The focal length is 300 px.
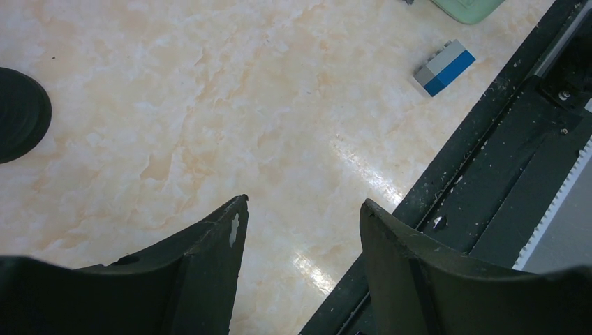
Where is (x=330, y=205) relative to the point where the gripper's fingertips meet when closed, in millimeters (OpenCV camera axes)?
(36, 26, 213)

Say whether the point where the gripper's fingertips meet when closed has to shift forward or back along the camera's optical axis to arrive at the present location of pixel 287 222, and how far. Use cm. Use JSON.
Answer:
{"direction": "forward", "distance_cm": 20.3}

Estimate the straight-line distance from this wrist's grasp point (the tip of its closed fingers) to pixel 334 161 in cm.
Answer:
23.0

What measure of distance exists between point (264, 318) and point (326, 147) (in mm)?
209

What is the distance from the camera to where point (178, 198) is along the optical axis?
0.34 m

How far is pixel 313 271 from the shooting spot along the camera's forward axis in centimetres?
34.5

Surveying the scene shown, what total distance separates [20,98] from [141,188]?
6.32 inches

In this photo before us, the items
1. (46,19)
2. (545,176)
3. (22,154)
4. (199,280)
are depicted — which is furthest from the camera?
(545,176)

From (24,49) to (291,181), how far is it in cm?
35.0

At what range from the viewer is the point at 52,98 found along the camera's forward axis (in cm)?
34.4

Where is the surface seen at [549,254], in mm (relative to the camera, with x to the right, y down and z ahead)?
(315, 110, 379)

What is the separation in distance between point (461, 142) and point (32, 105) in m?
0.52

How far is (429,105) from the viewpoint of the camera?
0.41m

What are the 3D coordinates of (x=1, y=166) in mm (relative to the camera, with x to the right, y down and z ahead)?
(-325, -1, 324)

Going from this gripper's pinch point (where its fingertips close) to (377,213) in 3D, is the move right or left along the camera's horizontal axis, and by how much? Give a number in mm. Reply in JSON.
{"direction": "right", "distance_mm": 30}

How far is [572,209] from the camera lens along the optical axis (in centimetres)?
39.6

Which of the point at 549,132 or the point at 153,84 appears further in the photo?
the point at 549,132

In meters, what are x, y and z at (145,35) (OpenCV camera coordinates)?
(-0.194, -0.165, 0.374)

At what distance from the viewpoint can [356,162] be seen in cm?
37.7

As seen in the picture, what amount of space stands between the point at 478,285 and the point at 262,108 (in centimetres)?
34.8

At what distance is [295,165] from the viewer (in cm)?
36.6

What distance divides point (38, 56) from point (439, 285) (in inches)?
18.55

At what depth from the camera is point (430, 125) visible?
40.1 centimetres

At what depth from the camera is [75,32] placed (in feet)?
1.19

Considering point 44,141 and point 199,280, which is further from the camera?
point 44,141

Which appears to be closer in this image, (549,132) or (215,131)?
(215,131)

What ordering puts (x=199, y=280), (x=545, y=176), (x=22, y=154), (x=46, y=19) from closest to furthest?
(x=199, y=280)
(x=22, y=154)
(x=46, y=19)
(x=545, y=176)
